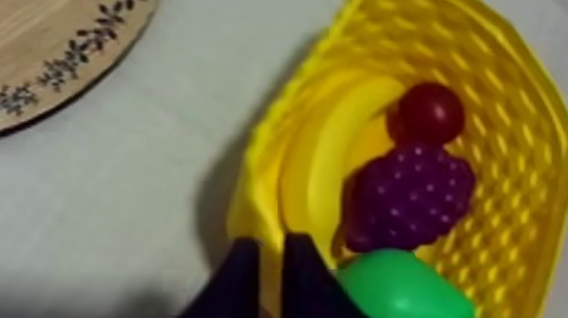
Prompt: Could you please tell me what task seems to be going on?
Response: The gripper seems to be picking toy fruit out of the basket or placing it there, though a single photo doesn't show which.

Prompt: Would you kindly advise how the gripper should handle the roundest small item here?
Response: Close the fingers gently around both sides of the red ball-shaped fruit, as its smooth surface could let it slip or roll away.

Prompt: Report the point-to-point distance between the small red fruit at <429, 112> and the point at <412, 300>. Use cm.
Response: 13 cm.

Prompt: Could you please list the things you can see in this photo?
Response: There is a yellow basket holding a banana, a round red fruit, a purple bunch of grapes and a smooth green item, with part of a wooden board with a floral border nearby and dark gripper fingers at the bottom edge.

